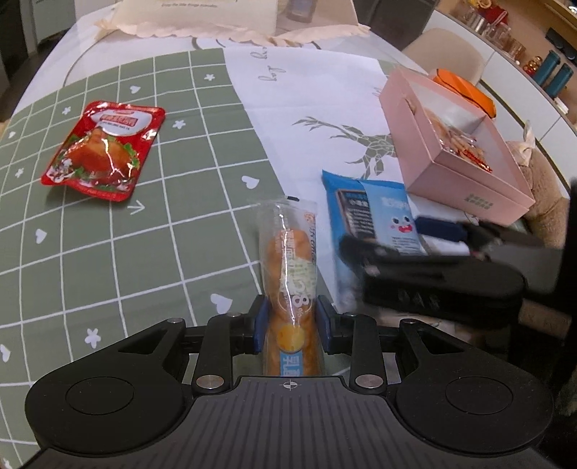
The distance from the camera to the surface at <207, 359> is 0.069 m.
The range from the camera to the surface at <445, 90> is 0.322 m.
The picture puts the surface at <172, 385> at a depth of 0.056 m.
